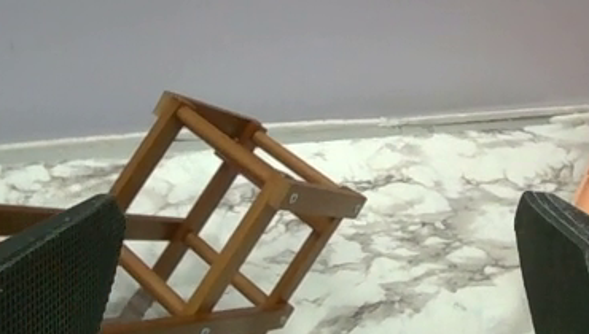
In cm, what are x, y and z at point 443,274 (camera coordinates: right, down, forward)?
(15.2, 10.8, 69.6)

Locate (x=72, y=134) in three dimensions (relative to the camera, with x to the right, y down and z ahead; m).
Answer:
(-0.249, -0.038, 0.803)

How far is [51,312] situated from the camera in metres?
0.117

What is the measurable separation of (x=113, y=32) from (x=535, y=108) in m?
0.542

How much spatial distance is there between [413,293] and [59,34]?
0.438 m

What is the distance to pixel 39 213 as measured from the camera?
47.0 centimetres

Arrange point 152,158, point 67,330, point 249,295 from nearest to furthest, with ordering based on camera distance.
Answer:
point 67,330, point 152,158, point 249,295

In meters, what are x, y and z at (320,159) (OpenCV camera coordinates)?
(0.032, -0.009, 0.802)

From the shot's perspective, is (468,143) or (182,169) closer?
(182,169)

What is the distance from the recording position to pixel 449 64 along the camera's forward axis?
0.826 m

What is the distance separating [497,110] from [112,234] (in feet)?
2.632

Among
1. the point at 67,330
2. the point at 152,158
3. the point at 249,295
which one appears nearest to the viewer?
the point at 67,330

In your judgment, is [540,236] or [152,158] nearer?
[540,236]

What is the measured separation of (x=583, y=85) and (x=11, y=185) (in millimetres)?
710

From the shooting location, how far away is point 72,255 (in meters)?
0.126

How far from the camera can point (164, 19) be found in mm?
717

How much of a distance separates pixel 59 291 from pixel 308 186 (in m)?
0.353

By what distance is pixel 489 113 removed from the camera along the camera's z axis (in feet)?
2.884

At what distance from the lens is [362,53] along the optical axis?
790 millimetres

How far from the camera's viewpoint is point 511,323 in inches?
25.92

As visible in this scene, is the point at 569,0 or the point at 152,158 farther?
the point at 569,0

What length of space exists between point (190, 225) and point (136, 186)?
10.2cm

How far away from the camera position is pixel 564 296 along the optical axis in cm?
11.9
